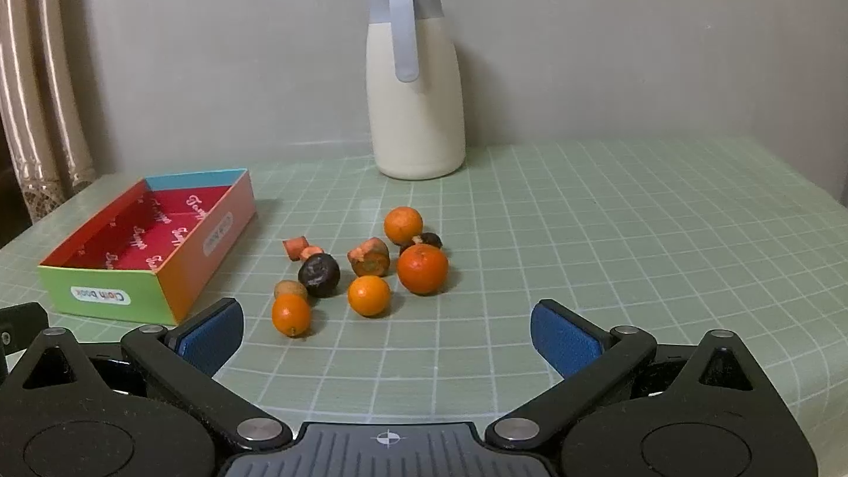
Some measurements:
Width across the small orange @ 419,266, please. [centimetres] Close to 4.1 cm.
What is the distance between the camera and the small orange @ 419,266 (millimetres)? Estimated at 347 mm.
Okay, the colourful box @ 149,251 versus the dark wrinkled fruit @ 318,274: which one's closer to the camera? It's the dark wrinkled fruit.
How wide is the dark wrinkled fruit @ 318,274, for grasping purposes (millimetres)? Looks like 33 mm.
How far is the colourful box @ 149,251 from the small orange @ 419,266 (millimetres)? The distance is about 331 mm.
